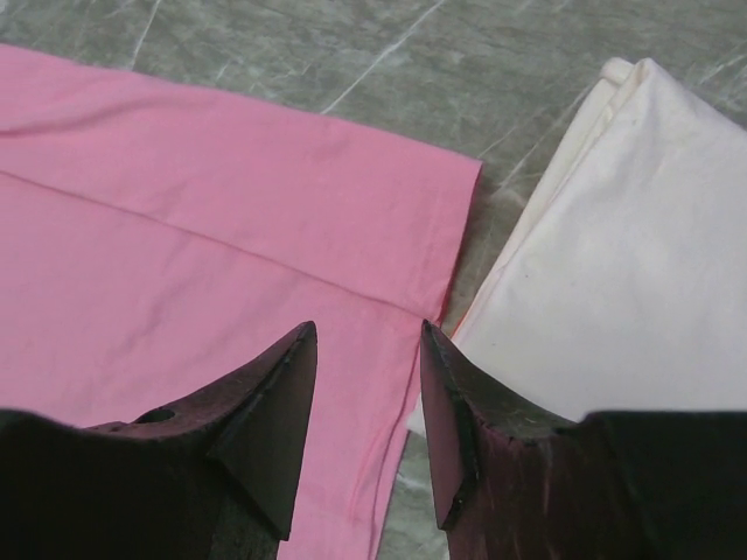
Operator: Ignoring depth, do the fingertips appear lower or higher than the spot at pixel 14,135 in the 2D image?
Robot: lower
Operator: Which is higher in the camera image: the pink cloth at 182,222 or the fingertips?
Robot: the pink cloth at 182,222
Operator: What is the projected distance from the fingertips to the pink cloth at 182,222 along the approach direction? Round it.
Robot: 14 cm
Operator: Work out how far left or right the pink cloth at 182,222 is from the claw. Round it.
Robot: left: 13 cm
